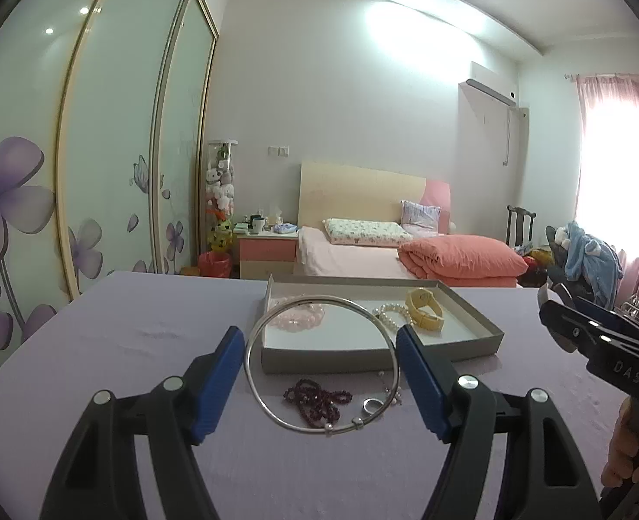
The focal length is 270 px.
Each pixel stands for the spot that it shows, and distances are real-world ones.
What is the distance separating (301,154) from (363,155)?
0.553m

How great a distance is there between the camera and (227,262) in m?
1.916

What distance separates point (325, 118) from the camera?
81.89 inches

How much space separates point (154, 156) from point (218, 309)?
50.78 inches

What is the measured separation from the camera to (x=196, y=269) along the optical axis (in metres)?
1.822

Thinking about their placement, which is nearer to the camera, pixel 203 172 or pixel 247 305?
pixel 247 305

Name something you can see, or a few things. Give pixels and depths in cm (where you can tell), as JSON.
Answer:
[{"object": "ring", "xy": [371, 406]}, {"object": "grey tray", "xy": [378, 358], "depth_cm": 27.1}, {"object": "dark red bead string", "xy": [315, 400]}, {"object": "thin silver bangle", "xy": [253, 373]}]

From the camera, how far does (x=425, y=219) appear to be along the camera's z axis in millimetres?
2263

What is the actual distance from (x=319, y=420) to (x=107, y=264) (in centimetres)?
112.3

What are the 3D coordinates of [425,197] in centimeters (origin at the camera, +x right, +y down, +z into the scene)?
(100.3, -59.7, 233.4)

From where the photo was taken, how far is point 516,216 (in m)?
2.179

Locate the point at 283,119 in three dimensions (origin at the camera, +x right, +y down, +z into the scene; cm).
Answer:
(-31.1, -119.6, 203.2)

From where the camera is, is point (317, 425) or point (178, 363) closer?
point (317, 425)

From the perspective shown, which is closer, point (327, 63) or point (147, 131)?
point (147, 131)

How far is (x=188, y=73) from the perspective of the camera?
53.68 inches

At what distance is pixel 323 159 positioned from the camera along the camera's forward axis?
2.190 metres

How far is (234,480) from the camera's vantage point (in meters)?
0.139

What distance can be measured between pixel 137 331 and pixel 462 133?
2993 mm
